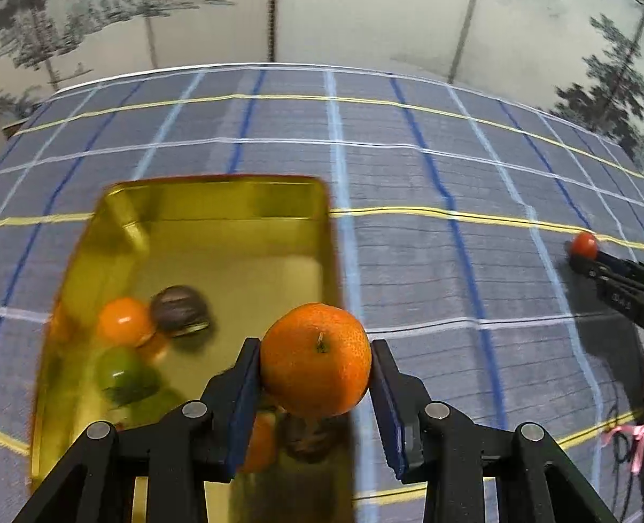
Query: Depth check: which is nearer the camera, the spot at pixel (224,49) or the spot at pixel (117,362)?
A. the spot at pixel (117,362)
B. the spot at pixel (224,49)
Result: A
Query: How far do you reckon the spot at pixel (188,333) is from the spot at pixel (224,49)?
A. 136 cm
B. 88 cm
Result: B
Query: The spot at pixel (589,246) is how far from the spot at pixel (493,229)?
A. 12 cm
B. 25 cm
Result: A
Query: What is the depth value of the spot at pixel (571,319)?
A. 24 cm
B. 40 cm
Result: A
